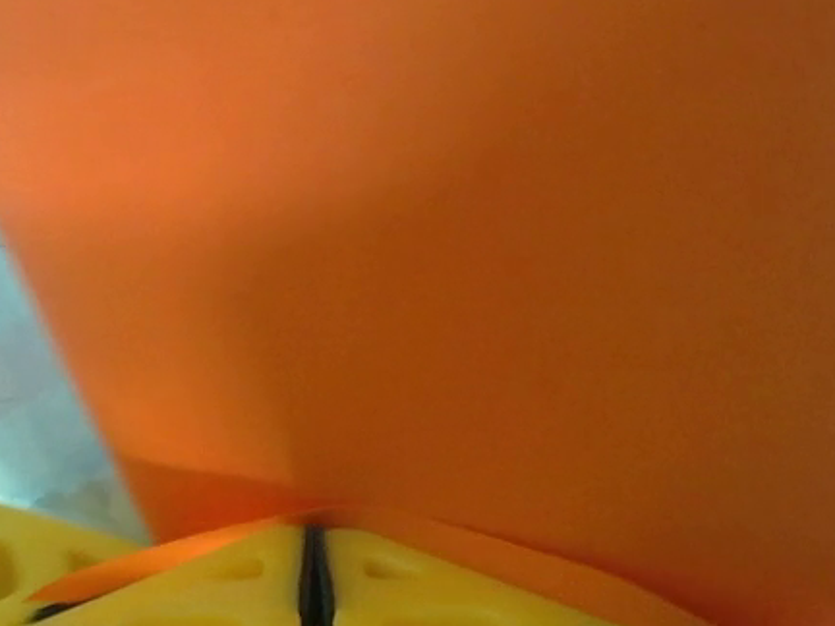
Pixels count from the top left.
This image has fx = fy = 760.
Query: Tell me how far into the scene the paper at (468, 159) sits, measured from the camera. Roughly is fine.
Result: approximately 2 inches
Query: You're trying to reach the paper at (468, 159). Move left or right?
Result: right
